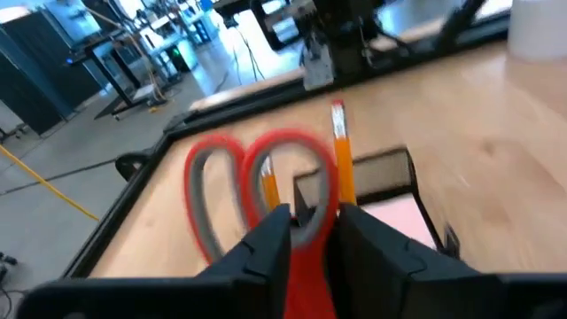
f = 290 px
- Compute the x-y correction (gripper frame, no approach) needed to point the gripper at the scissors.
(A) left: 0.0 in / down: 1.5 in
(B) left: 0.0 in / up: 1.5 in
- A
